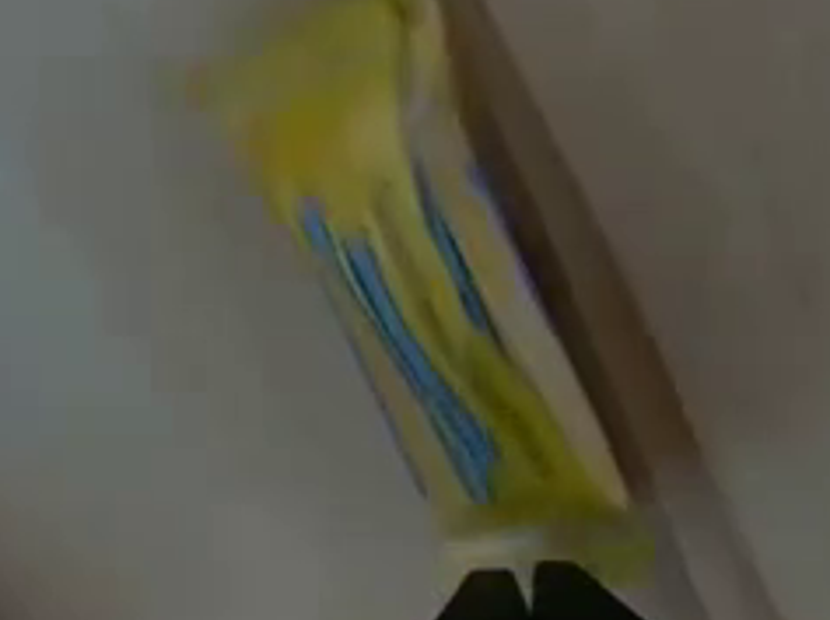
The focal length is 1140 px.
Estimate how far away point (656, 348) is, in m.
0.10
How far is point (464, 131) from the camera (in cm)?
9.7
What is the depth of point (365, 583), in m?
0.13
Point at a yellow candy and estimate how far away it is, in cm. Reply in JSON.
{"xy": [429, 320], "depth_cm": 10.1}
